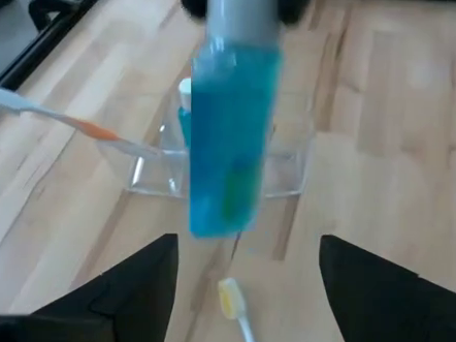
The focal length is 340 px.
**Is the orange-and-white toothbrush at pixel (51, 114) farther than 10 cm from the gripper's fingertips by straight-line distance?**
Yes.

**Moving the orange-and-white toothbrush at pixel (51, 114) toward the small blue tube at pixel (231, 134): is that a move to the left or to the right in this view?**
Right.

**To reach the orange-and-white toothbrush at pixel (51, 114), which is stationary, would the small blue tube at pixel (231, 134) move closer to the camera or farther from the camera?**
Farther.

